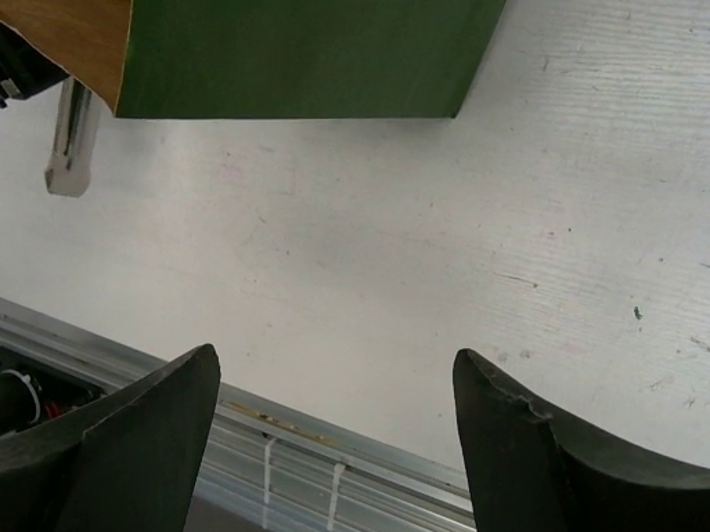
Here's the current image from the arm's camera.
[request] Depth of the spot at pixel (348, 127) minus depth of the spot at pixel (676, 165)?
[reply] 8.0 centimeters
[request] Compute the depth of the spot at pixel (406, 290) in camera coordinates.
[reply] 38.9 centimeters
[request] Estimate depth: the spot at pixel (635, 462).
[reply] 7.2 centimeters
[request] Find the distance between the spot at pixel (540, 94) and the camera.
[reply] 32.5 centimeters
[request] Between the spot at pixel (678, 17) and the spot at pixel (372, 112), which is nearer the lens?
[reply] the spot at pixel (372, 112)
[request] Determine the distance from the spot at pixel (678, 17) to the spot at pixel (635, 462).
[reply] 29.8 centimeters
[request] Estimate how far the spot at pixel (406, 290) lies from the spot at pixel (348, 127) in the physical scene.
[reply] 12.1 centimeters
[request] Report the point-to-point distance between the spot at pixel (540, 94) and the spot at pixel (676, 165).
[reply] 8.6 centimeters
